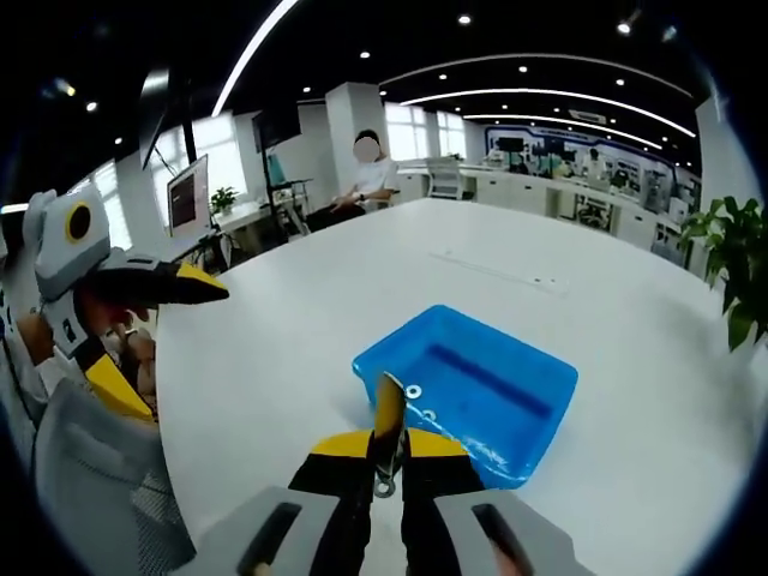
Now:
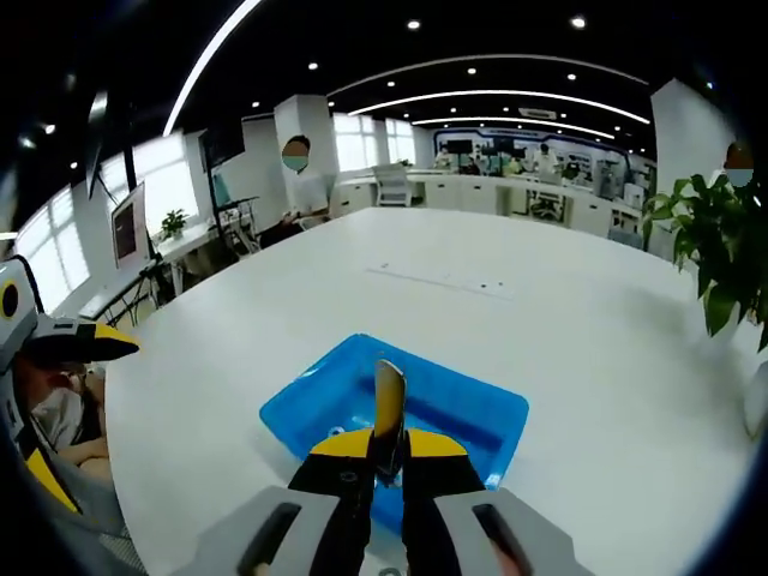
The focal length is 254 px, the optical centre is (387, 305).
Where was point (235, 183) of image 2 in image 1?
[288, 164]
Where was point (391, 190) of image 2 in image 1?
[443, 182]
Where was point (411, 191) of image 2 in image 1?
[462, 185]
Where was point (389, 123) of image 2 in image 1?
[440, 115]
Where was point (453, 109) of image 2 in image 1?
[504, 106]
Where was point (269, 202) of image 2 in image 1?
[320, 185]
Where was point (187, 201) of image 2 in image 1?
[237, 179]
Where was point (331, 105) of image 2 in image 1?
[383, 94]
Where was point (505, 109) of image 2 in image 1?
[556, 110]
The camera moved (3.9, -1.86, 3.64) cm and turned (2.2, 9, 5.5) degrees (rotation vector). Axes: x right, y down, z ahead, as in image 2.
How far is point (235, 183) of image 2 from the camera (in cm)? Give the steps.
Match in image 1: (288, 164)
Lens distortion: too large to triangulate
Estimated depth ≈ 329.6 cm
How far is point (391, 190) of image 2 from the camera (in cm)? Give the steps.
Match in image 1: (443, 182)
Lens distortion: too large to triangulate
Estimated depth ≈ 270.7 cm
